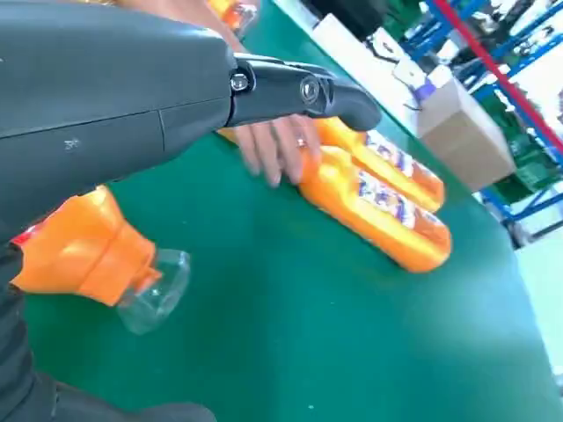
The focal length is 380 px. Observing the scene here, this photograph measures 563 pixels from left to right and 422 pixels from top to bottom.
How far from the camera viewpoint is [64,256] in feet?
0.700

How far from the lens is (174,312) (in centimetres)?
29.5

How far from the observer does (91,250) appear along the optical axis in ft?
0.719

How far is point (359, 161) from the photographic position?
534 millimetres

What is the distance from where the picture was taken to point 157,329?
0.279 meters

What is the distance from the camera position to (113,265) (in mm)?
227
